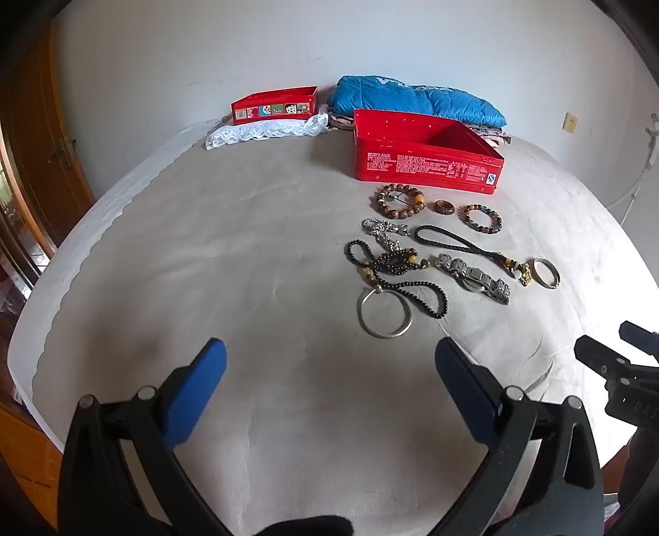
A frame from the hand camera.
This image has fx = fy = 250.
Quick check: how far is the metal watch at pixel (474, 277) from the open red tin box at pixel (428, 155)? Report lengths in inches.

Approx. 8.0 in.

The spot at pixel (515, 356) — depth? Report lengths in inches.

Approx. 6.8 in.

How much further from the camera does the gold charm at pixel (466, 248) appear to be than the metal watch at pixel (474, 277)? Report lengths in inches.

Approx. 1.5 in.

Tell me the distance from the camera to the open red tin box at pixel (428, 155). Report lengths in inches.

Approx. 12.8 in.

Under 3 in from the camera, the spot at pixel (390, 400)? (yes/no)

No.

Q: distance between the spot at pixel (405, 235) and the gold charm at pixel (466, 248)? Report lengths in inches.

Approx. 2.9 in.

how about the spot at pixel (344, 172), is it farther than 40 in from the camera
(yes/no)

No.

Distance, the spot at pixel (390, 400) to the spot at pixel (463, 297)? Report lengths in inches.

Approx. 4.9 in.

